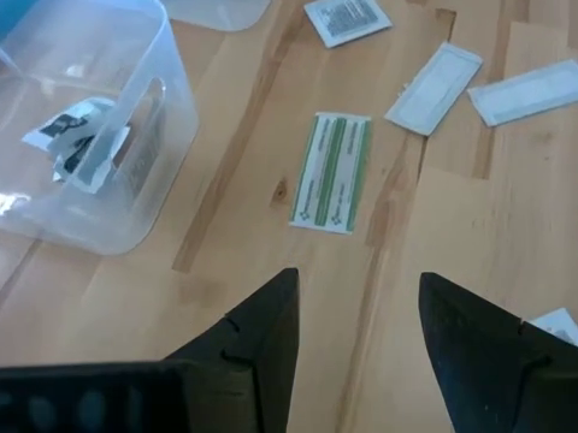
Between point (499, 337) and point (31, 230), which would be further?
point (31, 230)

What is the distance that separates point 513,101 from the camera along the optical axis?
0.859 feet

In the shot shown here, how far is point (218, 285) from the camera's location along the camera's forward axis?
23.3cm

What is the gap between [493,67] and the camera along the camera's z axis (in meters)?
0.277

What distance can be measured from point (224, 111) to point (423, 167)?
0.147 meters

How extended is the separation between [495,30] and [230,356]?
33.3 cm

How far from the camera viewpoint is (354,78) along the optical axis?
288 mm

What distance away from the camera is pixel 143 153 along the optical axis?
226 mm

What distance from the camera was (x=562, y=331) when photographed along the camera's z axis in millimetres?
193

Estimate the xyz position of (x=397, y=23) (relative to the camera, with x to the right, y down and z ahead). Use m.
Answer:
(0.088, -0.156, 0.307)

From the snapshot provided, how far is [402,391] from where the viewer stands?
0.639ft

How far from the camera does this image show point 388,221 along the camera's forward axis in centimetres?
23.6

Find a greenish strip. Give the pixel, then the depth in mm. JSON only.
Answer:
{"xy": [334, 187], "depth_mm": 251}

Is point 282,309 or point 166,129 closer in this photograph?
point 282,309

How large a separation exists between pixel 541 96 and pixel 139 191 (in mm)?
276

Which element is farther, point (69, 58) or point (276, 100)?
point (69, 58)

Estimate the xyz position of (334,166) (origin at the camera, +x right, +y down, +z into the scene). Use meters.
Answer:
(0.030, -0.033, 0.257)

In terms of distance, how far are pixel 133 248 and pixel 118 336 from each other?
0.172 feet
